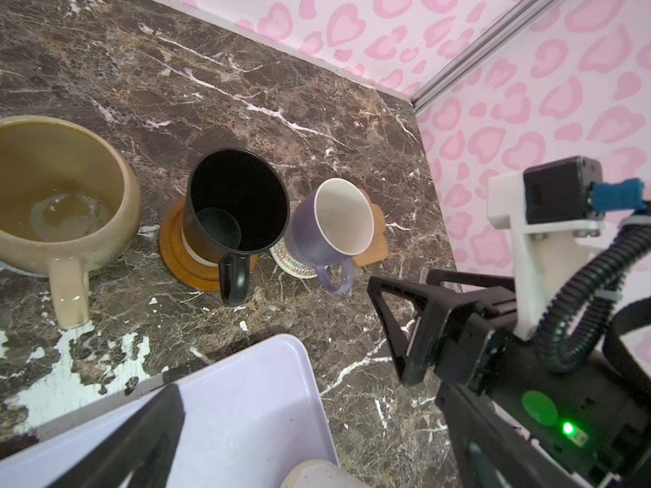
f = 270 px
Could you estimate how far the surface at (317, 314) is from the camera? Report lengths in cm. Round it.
Looks like 37 cm.

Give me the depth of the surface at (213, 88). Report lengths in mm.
365 mm or so.

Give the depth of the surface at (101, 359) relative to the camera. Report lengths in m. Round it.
Approximately 0.23 m.

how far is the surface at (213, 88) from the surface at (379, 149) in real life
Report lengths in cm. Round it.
I get 32 cm.

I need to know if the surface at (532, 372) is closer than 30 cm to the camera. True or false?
True

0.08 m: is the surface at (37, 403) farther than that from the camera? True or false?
True

